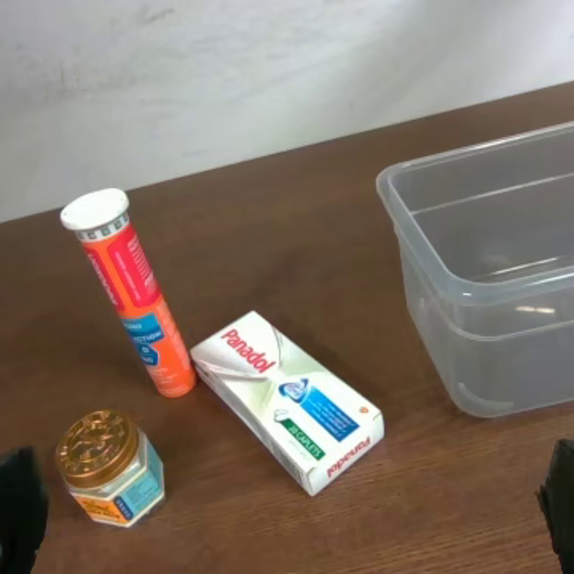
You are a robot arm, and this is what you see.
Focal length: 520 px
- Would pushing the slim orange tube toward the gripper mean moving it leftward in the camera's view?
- No.
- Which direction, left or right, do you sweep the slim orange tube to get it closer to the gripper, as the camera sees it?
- Right.
